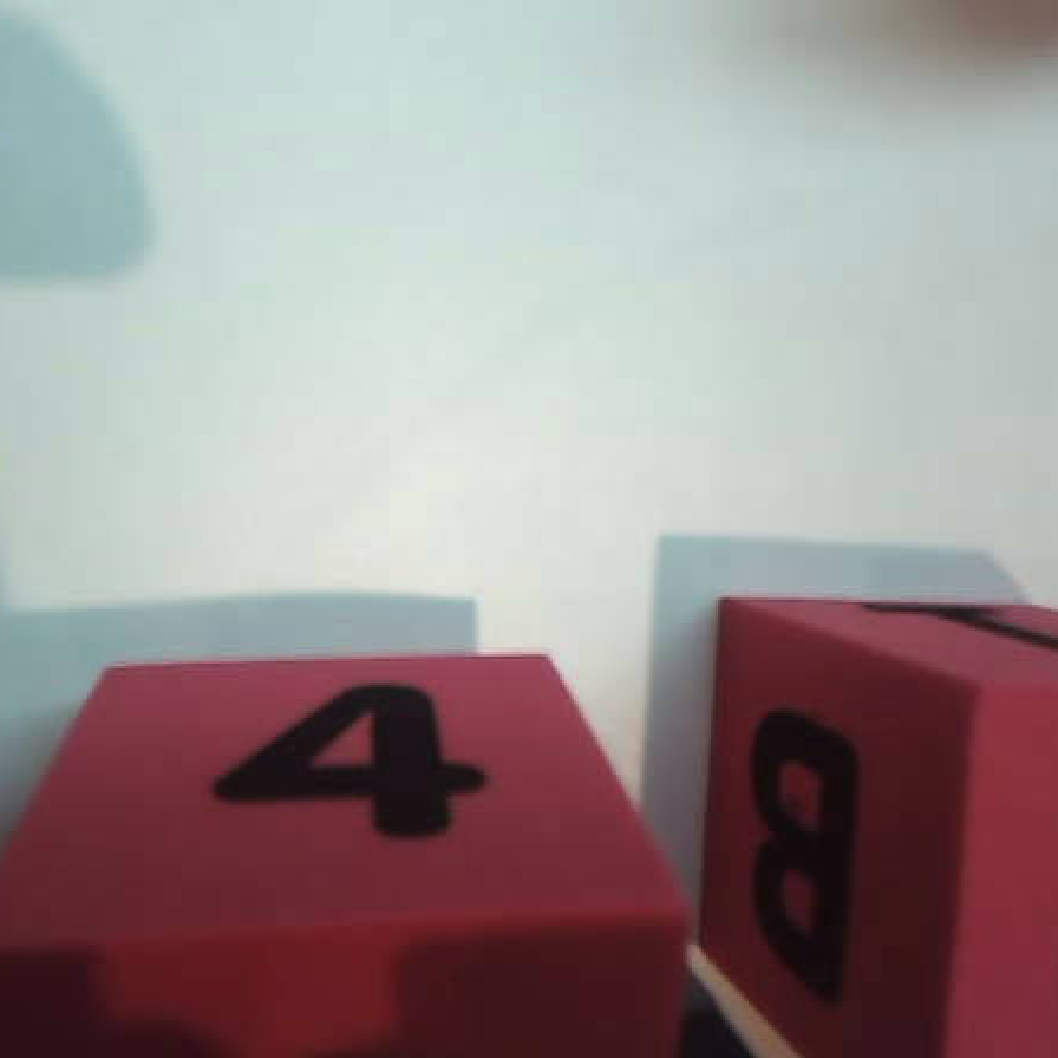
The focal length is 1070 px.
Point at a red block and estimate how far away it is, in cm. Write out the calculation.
Location: (268, 858)
Edges: (1, 857), (660, 857)
Size in pixels = 660 − 1 = 659 px
Real size ≈ 5.0 cm
Depth = focal length × real size ÷ size in pixels = 1070 × 5.0 ÷ 659 = 8.1 cm
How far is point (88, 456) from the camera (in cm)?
12.9
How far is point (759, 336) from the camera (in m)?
0.147
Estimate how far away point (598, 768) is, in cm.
9.9
